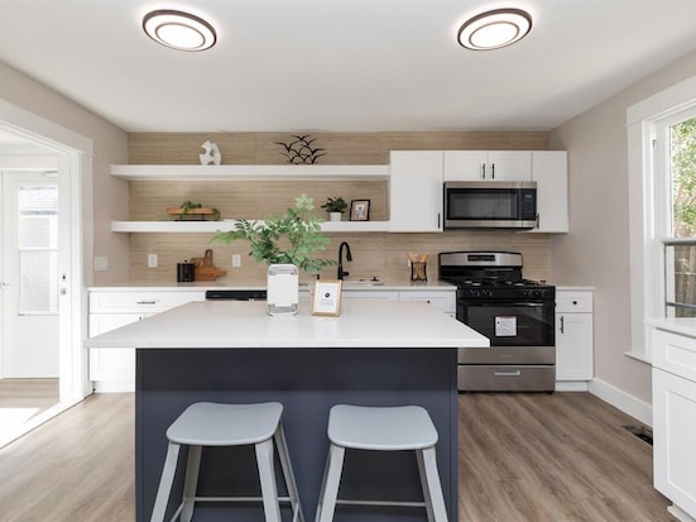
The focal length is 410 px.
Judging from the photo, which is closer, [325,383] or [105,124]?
[325,383]

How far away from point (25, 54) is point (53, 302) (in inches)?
92.8

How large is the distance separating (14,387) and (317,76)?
3667mm

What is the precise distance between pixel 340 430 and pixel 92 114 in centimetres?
339

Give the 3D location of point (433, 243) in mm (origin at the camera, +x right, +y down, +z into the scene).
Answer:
(838, -174, 4093)

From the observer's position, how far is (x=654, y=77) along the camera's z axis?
2771mm

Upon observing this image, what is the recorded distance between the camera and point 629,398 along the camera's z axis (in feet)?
9.89

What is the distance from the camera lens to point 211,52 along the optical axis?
92.7 inches

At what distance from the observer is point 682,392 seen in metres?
1.77

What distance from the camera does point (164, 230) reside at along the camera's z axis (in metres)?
3.66

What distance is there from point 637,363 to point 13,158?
17.5 ft

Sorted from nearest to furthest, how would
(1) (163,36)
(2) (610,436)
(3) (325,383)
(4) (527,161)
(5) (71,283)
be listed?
(3) (325,383)
(1) (163,36)
(2) (610,436)
(5) (71,283)
(4) (527,161)

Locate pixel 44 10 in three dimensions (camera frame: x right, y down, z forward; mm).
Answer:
(-1452, -1197, 1909)

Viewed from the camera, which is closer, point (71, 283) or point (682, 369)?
point (682, 369)

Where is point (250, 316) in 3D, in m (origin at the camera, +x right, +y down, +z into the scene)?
(-0.44, 0.25, 1.82)

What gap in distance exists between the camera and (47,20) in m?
1.99

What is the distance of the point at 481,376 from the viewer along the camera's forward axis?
341 cm

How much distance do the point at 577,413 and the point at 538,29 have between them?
8.30 feet

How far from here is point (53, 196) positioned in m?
3.81

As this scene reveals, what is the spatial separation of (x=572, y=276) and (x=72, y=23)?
3987 millimetres

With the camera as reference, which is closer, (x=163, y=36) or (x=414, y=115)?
(x=163, y=36)

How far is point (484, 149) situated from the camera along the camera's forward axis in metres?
4.08

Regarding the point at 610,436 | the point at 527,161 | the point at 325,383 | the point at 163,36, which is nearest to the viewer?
the point at 325,383
